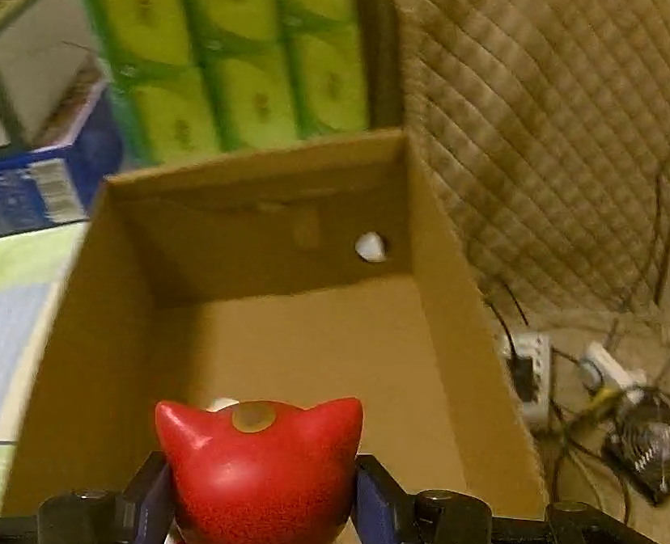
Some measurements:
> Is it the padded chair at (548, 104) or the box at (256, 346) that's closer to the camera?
the box
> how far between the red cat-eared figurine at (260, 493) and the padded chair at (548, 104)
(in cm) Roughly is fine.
roughly 68 cm
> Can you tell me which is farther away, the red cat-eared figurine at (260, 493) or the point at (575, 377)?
the point at (575, 377)
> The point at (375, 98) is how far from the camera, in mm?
roughly 666 mm
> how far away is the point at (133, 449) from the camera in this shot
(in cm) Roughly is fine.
roughly 36 cm
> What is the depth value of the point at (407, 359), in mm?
roughly 418 mm
